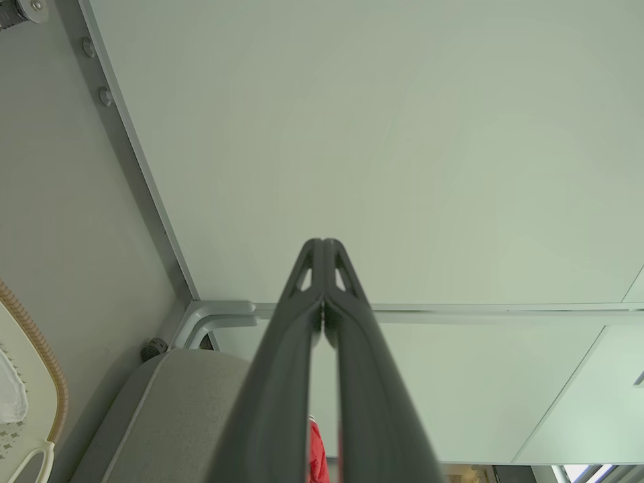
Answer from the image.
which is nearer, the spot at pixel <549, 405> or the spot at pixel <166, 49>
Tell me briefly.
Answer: The closer one is the spot at pixel <166, 49>.
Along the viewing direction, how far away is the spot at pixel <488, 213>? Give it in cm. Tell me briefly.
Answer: Approximately 72.2 cm.
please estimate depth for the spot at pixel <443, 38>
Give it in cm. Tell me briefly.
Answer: I'd estimate 52.3 cm.
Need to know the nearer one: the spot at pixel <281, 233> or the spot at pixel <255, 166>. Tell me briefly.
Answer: The spot at pixel <255, 166> is in front.
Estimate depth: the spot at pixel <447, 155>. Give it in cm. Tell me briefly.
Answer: 64.7 cm, roughly.
